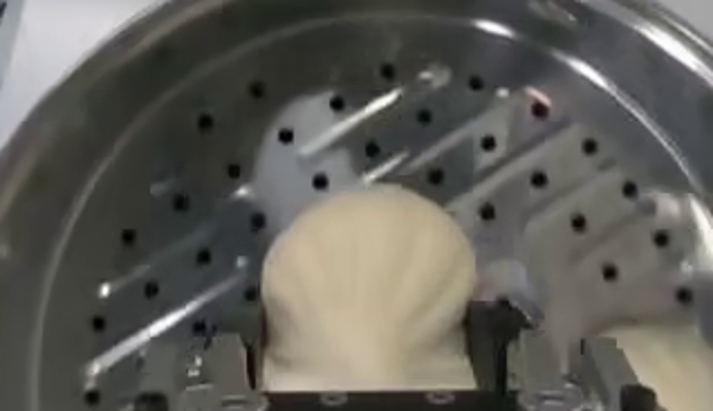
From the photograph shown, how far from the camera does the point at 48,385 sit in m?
0.290

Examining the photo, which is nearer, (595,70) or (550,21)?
(550,21)

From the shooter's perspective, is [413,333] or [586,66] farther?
[586,66]

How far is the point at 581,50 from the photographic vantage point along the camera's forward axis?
275 millimetres

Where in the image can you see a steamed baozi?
(368,272)

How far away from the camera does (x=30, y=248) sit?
26.7cm

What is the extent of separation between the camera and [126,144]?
0.959 feet

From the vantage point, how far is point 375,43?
297 mm

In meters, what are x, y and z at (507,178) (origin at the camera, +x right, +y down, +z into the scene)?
(0.060, -0.011, 0.296)

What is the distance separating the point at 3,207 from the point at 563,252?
20.4 centimetres

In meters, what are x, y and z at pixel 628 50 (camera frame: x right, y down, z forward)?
(0.092, -0.052, 0.248)

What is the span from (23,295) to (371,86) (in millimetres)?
155

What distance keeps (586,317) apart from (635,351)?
0.093ft

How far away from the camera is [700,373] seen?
25.8cm

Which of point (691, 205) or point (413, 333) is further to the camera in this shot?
point (691, 205)

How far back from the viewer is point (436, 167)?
0.973 ft

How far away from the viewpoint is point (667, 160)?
292mm

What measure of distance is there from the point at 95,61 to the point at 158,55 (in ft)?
0.080
